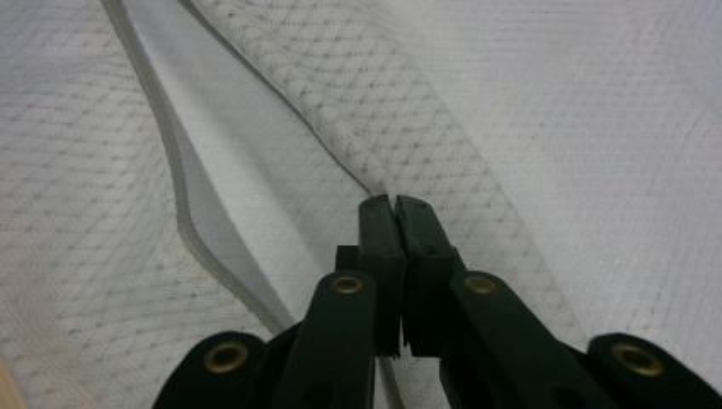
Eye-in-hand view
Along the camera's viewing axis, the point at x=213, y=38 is 6 inches out.
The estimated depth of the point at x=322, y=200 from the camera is 5 inches.
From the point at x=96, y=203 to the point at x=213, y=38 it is 3 inches.
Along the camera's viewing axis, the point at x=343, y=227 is 5 inches out.
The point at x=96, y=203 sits 5 inches from the camera.
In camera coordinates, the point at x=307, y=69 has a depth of 6 inches.
